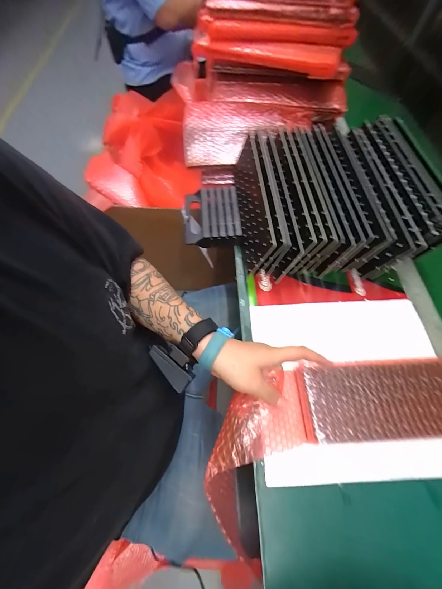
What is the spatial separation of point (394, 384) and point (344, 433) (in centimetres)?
10.4

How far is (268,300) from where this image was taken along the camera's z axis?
1.352 ft

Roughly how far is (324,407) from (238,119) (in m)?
0.591

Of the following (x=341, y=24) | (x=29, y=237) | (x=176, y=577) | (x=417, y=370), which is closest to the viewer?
(x=29, y=237)

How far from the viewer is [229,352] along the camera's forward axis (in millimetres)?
301

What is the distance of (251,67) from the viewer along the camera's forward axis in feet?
1.623

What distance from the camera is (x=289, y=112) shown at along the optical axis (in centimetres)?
50.9

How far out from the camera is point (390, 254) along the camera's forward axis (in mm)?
358

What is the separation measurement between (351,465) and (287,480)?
0.298 ft

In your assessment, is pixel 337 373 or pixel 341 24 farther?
pixel 341 24

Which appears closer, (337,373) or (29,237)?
(29,237)

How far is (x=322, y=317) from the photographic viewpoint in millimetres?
419

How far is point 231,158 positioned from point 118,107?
750mm

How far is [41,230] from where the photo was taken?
188 mm

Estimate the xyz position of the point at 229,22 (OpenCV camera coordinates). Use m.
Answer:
(0.019, -0.607, 0.506)

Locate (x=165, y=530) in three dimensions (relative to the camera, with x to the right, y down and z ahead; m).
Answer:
(-0.086, 0.368, 0.355)

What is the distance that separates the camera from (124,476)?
0.739 feet

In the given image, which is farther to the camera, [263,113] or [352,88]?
[352,88]

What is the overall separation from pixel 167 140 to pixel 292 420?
45.24 inches

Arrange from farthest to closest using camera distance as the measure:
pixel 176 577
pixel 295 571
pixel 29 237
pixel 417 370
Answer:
pixel 176 577, pixel 417 370, pixel 295 571, pixel 29 237

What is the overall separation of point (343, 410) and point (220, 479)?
0.201 meters

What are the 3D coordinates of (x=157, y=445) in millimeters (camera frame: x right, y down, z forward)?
(-80, 189, 284)

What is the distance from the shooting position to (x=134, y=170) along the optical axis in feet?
2.691
